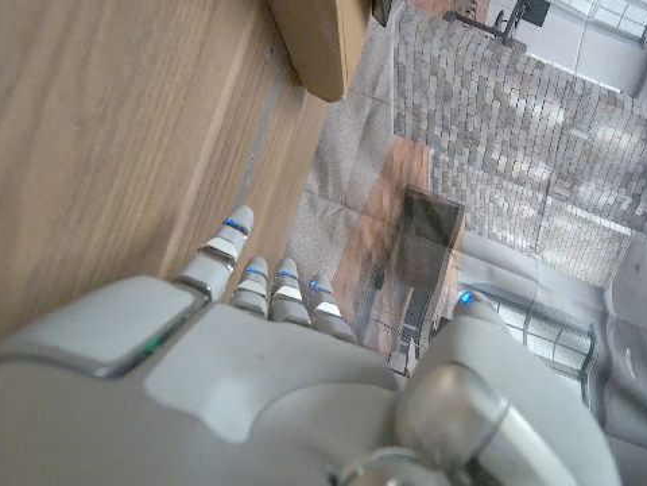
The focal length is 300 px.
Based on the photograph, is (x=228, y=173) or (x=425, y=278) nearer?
(x=228, y=173)

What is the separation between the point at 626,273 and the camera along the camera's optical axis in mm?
545

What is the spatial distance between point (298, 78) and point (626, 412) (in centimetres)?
78.9

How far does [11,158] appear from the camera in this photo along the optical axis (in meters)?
0.12

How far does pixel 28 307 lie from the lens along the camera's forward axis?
0.440ft

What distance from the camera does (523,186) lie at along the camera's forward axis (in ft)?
1.91

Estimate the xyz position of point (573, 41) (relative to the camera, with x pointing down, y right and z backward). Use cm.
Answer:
(-42.7, 57.3, -63.3)

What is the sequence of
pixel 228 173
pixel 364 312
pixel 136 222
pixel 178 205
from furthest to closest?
pixel 364 312 → pixel 228 173 → pixel 178 205 → pixel 136 222

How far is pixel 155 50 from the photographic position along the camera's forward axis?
0.16 metres

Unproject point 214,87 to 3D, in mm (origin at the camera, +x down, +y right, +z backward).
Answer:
(-98, -72, -216)

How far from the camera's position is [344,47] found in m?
0.28

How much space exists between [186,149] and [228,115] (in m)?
0.05

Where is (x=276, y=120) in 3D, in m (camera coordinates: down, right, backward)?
(-0.125, -0.049, -0.343)

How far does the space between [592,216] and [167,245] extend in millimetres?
755

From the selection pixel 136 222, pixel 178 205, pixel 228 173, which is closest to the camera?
pixel 136 222

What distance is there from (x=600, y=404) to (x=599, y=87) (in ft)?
2.04

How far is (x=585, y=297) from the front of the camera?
1.765 ft

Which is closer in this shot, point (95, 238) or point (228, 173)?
point (95, 238)

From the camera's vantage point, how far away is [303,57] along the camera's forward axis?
0.990 ft

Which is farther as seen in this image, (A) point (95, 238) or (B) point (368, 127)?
(B) point (368, 127)

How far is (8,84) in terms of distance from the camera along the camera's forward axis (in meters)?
0.11

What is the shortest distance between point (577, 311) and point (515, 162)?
30.0 cm

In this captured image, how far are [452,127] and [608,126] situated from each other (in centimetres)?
35.5
